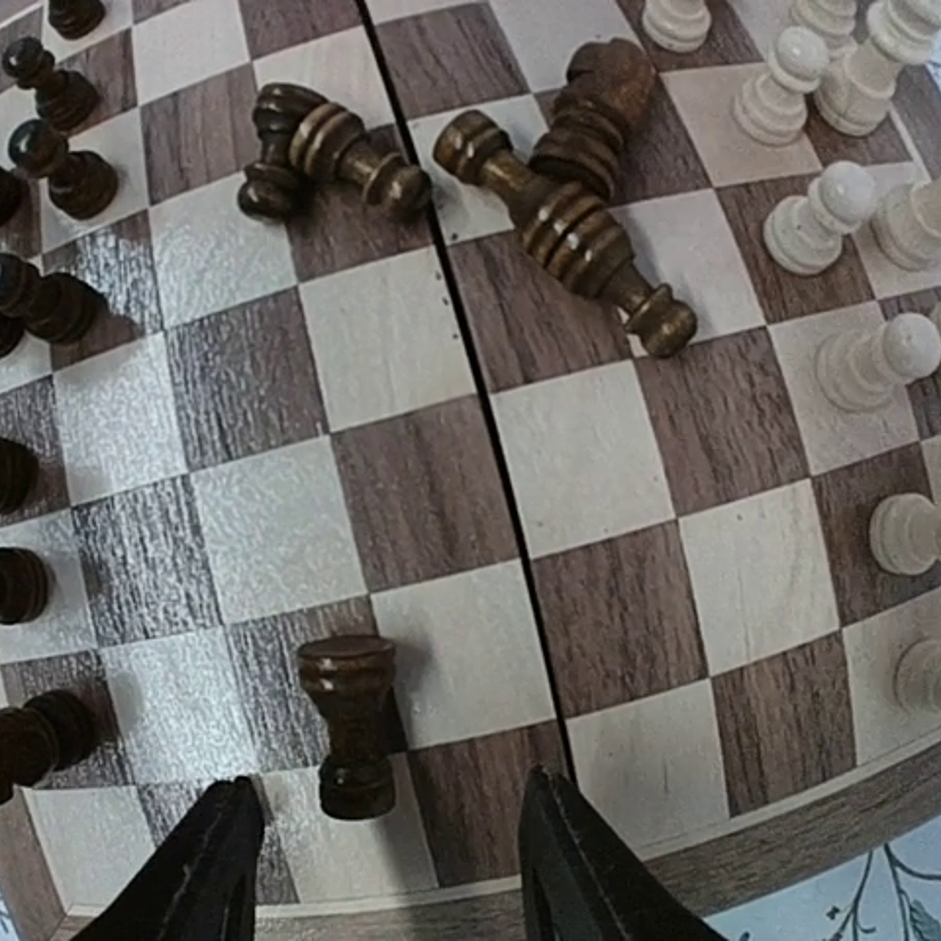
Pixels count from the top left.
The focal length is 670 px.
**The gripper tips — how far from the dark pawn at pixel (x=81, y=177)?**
139 mm

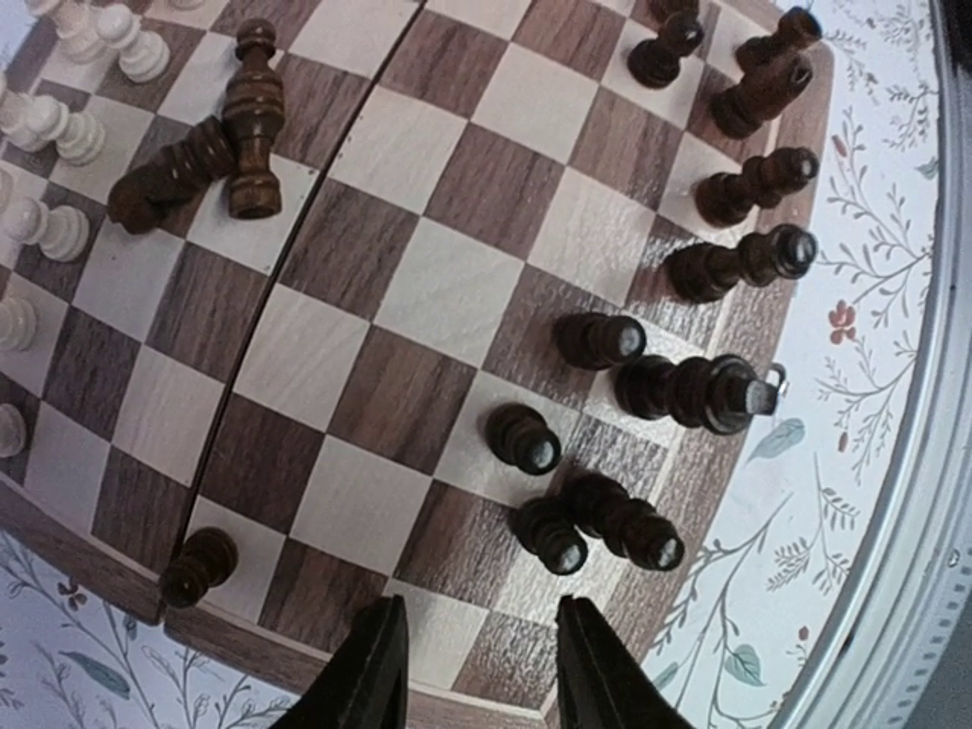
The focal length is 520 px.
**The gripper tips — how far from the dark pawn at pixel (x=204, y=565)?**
70 mm

